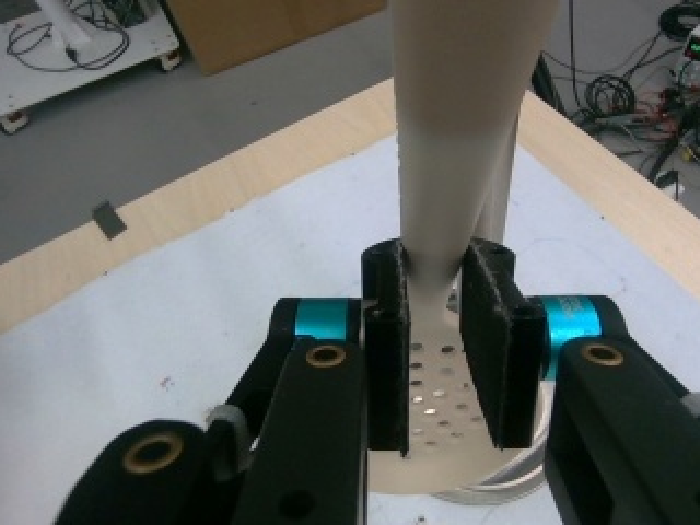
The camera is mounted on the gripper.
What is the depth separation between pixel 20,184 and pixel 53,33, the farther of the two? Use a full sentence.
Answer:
Relative to pixel 20,184, pixel 53,33 is further back by 32 centimetres.
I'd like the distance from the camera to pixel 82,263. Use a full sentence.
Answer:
The range from the camera to pixel 82,263 is 48 centimetres.
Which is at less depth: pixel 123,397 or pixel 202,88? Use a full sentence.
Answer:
Between pixel 123,397 and pixel 202,88, the one that comes first in depth is pixel 123,397.
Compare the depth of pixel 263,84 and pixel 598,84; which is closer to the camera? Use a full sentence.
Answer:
In the depth comparison of pixel 263,84 and pixel 598,84, the closer one is pixel 598,84.
